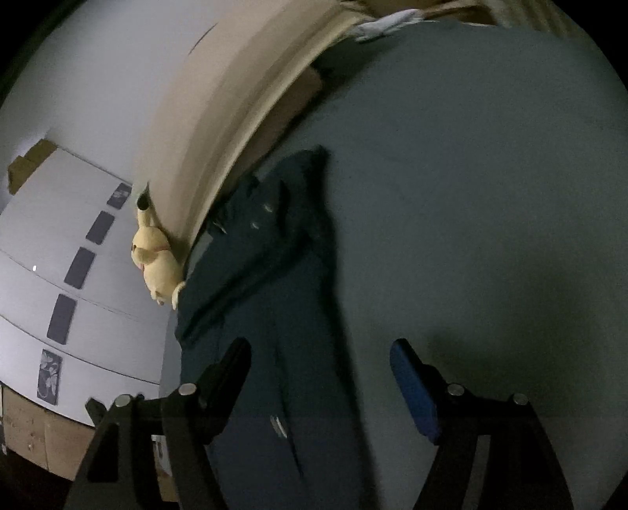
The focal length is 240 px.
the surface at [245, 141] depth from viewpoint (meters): 0.540
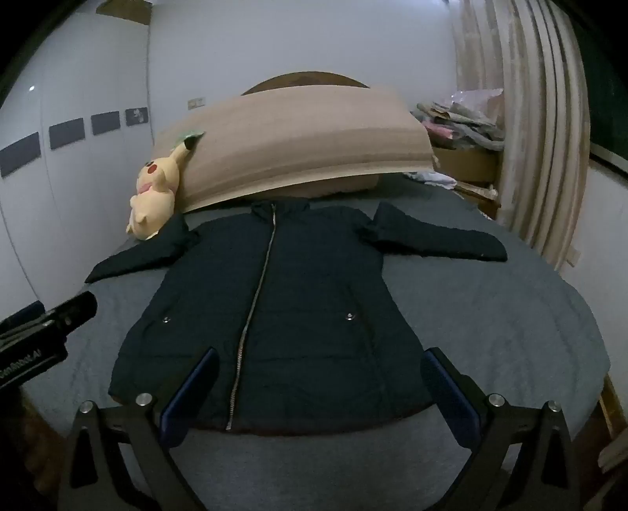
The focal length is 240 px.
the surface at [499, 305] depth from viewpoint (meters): 0.361
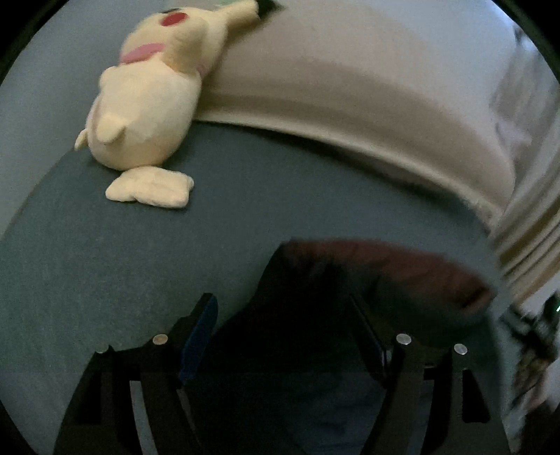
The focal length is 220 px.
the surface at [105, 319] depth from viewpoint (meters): 0.151
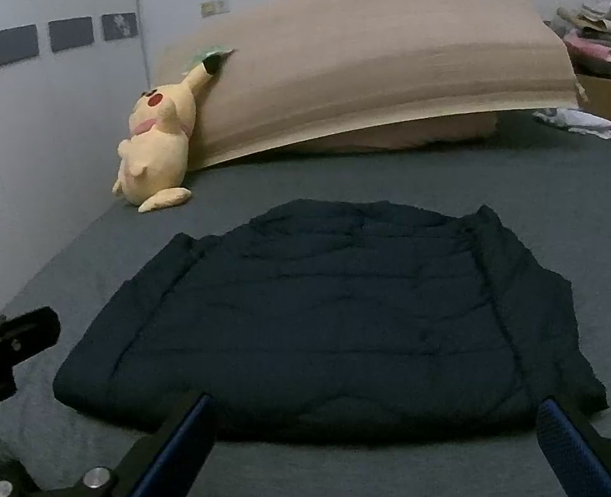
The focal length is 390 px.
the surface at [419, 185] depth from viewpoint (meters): 0.678
